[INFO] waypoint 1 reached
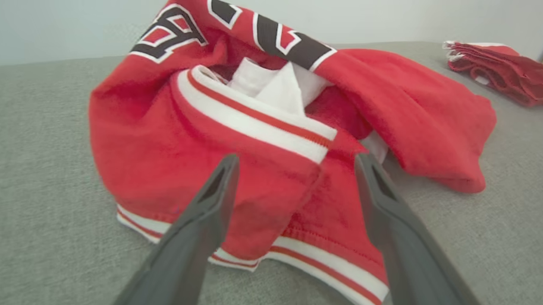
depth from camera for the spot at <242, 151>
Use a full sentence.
The range from the camera to the spot at <242, 151> is 13 cm.
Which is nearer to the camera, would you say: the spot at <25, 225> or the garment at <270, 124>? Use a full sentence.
Of the spot at <25, 225> and the garment at <270, 124>, the camera is closer to the garment at <270, 124>.
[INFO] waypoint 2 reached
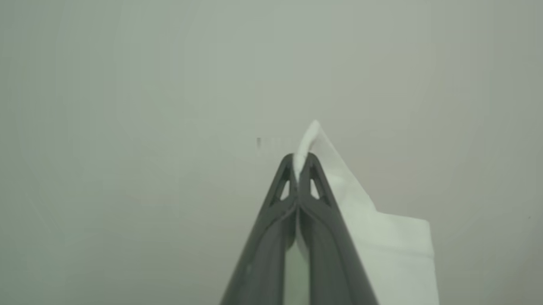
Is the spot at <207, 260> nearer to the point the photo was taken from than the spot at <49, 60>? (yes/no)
no
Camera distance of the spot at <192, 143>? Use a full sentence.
The camera sees the spot at <192, 143> at a depth of 35 cm.
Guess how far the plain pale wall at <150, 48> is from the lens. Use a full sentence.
The scene depth at the plain pale wall at <150, 48> is 31 cm.
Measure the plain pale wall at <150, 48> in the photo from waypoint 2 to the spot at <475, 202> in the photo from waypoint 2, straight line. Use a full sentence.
From the plain pale wall at <150, 48> in the photo from waypoint 2 to the spot at <475, 202> in the photo from waypoint 2 it is 56 cm.
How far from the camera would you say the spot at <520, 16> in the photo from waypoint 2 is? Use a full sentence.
From where the picture was taken, the spot at <520, 16> in the photo from waypoint 2 is about 40 cm away.
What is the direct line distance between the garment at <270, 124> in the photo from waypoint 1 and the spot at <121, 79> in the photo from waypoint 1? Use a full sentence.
The direct distance between the garment at <270, 124> in the photo from waypoint 1 and the spot at <121, 79> in the photo from waypoint 1 works out to 8 cm.
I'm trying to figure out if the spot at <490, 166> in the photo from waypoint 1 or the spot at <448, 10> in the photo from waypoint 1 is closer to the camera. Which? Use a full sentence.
The nearer to the camera, of the spot at <490, 166> in the photo from waypoint 1 and the spot at <448, 10> in the photo from waypoint 1, is the spot at <490, 166> in the photo from waypoint 1.
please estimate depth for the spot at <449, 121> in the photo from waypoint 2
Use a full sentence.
The distance from the camera to the spot at <449, 121> in the photo from waypoint 2 is 42 cm.
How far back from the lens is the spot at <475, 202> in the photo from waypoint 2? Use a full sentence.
The spot at <475, 202> in the photo from waypoint 2 is at a depth of 48 cm.
